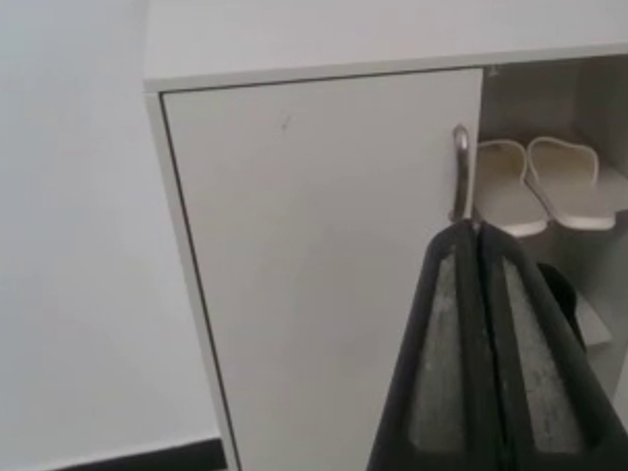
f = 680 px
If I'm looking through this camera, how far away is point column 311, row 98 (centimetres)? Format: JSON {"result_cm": 52.7}
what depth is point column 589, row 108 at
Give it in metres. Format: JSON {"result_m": 0.862}
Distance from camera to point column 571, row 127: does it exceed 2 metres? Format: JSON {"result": false}
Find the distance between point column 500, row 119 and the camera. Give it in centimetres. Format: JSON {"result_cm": 89.6}
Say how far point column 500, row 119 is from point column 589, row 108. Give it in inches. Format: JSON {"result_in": 4.6}
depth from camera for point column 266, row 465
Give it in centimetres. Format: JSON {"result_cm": 74.6}
